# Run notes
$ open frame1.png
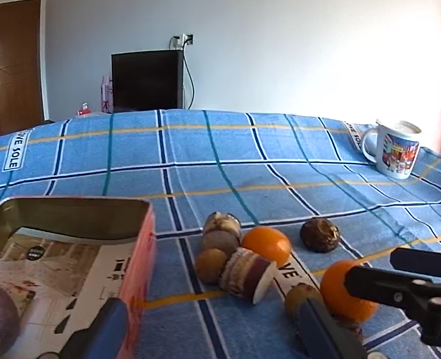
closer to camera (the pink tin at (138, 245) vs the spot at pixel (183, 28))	the pink tin at (138, 245)
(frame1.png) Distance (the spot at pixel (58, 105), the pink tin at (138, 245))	4115mm
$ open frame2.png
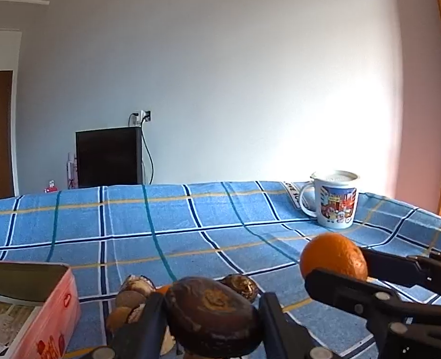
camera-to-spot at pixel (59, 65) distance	2547mm
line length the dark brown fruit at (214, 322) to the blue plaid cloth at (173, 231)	359mm
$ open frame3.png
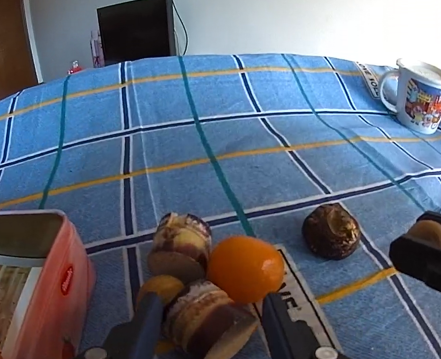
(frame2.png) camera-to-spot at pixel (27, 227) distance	374mm
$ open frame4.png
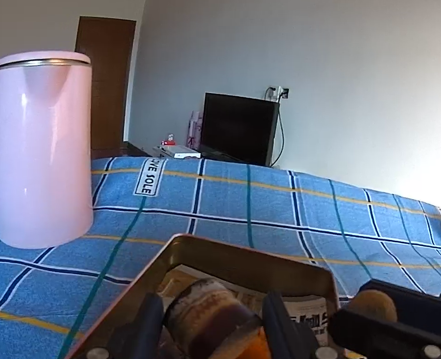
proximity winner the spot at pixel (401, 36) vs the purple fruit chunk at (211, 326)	the purple fruit chunk at (211, 326)
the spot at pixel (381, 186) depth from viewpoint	1298mm
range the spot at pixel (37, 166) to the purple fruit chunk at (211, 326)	258mm
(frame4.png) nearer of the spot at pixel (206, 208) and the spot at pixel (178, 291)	the spot at pixel (178, 291)
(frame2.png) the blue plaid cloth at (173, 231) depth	444mm
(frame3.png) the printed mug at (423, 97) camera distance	327mm
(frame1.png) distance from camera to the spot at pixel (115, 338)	86mm
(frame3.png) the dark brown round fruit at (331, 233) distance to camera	164mm
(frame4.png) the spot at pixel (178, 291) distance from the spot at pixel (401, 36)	1550mm
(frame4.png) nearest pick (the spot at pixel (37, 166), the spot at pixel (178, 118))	the spot at pixel (37, 166)
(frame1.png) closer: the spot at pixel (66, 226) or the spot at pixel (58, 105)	the spot at pixel (66, 226)
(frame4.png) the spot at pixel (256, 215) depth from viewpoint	420mm
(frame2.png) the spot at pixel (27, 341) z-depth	119mm
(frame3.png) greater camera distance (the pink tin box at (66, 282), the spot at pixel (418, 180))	the spot at pixel (418, 180)
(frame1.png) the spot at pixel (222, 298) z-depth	189mm
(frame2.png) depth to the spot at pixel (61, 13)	2523mm
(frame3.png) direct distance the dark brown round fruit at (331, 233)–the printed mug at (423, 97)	319mm
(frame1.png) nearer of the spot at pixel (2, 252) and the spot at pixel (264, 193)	the spot at pixel (2, 252)
